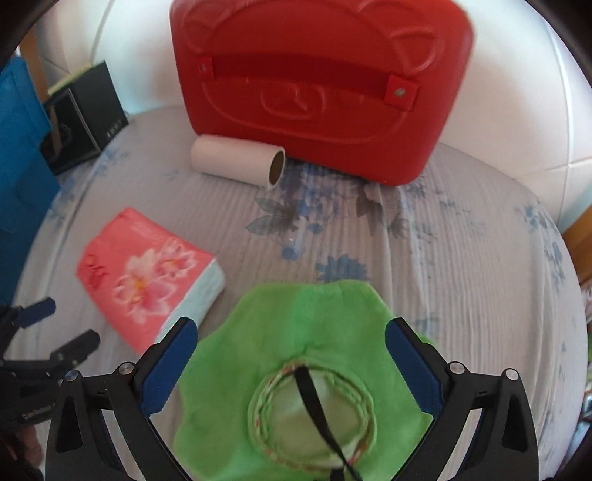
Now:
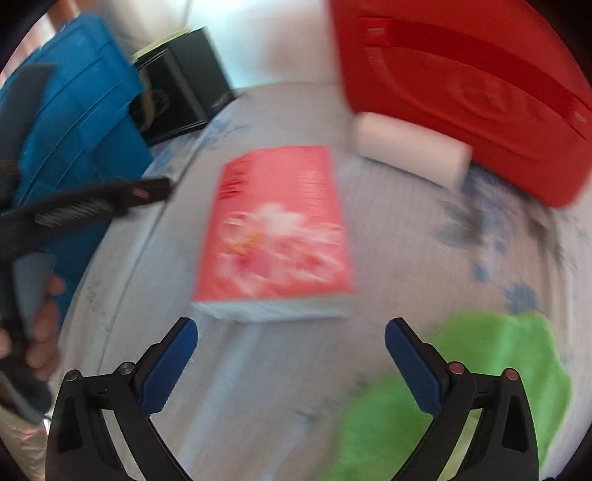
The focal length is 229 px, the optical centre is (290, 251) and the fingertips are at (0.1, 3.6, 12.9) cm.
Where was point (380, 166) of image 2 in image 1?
[211, 178]
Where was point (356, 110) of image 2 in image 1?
[198, 133]
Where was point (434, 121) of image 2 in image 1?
[253, 132]
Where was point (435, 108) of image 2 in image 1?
[251, 121]
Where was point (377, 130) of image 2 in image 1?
[205, 150]
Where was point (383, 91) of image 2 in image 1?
[213, 115]
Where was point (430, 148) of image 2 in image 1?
[242, 156]
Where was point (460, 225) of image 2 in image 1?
[272, 215]
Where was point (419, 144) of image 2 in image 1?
[234, 156]
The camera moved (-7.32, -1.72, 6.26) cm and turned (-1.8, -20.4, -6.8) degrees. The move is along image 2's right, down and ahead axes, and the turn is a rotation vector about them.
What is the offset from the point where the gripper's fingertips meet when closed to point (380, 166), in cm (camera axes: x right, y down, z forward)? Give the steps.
Match in image 1: (211, 178)
Lens distortion: too large to triangulate
Depth by eye ≈ 19.4 cm
Right of the camera ≈ 8.5 cm
Down from the camera ≈ -8.1 cm
From the fingertips = (right, down, depth) - fingertips = (8.5, -8.1, 19.4) - (0.1, 3.6, 12.9) = (8.4, -11.7, 6.5) cm
Between the fingers? no
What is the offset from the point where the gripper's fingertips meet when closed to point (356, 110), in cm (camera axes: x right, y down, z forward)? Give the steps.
Match in image 1: (198, 133)
Lens distortion: too large to triangulate
Depth by eye ≈ 20.0 cm
Right of the camera ≈ 6.9 cm
Down from the camera ≈ -14.8 cm
From the fingertips = (right, down, depth) - fingertips = (6.9, -14.8, 20.0) - (0.1, 3.6, 12.9) = (6.8, -18.4, 7.1) cm
Between the fingers? no
